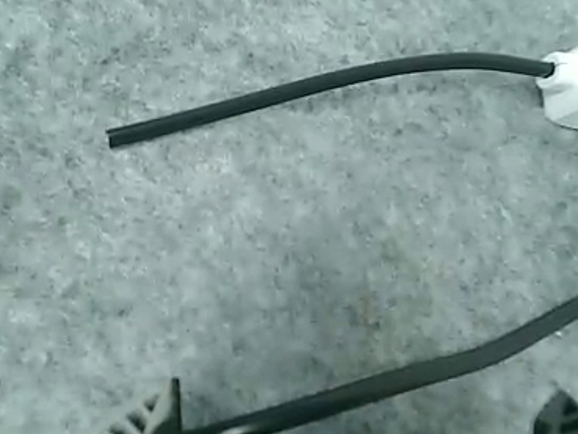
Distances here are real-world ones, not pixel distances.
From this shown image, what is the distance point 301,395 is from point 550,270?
3.32 inches

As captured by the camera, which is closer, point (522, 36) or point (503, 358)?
point (503, 358)

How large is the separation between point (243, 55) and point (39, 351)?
9.3 cm

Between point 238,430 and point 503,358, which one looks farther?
point 503,358

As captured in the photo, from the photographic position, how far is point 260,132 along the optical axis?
0.597 feet

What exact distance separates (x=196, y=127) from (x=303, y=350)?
0.198 feet

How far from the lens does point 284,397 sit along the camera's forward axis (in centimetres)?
15.8

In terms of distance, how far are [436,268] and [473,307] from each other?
0.01m

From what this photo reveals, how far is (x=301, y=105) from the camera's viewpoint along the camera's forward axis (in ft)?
0.62

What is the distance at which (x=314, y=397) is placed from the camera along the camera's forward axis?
6.24 inches

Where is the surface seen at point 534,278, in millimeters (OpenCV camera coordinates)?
(67, 17, 196)

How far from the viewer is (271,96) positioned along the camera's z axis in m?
0.18

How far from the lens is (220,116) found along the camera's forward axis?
17.8 cm

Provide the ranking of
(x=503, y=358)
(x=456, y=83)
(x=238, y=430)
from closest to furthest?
(x=238, y=430) → (x=503, y=358) → (x=456, y=83)

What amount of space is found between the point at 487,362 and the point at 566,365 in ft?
0.09

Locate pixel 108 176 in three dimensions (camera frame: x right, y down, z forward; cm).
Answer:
(-4.2, -0.9, 16.3)

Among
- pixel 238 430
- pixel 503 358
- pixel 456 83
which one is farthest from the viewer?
pixel 456 83

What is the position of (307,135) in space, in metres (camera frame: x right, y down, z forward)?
(0.005, -0.021, 0.187)

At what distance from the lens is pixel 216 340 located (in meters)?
0.16

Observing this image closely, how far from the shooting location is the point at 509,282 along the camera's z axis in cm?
19.2

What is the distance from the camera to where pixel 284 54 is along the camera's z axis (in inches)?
7.67

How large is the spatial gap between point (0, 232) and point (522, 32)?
6.70 inches

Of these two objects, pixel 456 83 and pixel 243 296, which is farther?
pixel 456 83
